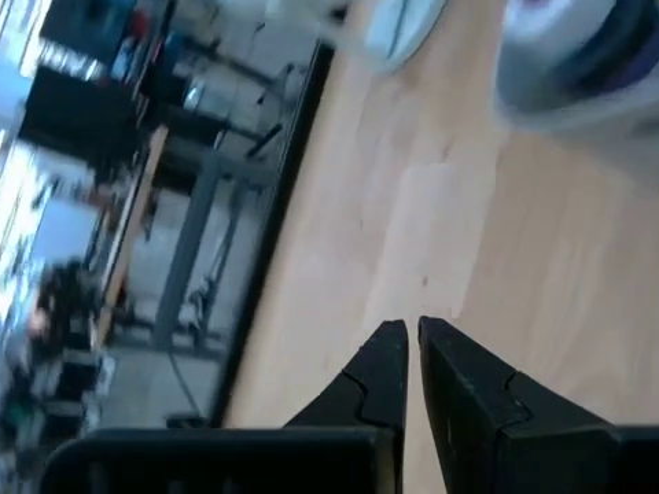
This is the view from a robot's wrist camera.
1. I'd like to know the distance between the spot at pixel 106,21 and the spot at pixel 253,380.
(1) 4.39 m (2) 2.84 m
2
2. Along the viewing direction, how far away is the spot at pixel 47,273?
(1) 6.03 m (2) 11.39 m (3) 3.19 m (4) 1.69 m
3
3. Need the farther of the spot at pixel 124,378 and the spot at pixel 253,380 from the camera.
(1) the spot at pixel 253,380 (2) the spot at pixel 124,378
2
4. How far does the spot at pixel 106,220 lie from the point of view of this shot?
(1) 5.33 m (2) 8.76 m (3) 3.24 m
3
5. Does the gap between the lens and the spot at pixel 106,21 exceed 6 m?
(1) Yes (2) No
2
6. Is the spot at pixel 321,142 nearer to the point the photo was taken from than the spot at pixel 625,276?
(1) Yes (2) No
2
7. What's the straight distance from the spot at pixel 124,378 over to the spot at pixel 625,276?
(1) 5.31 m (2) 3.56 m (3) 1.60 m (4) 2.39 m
2
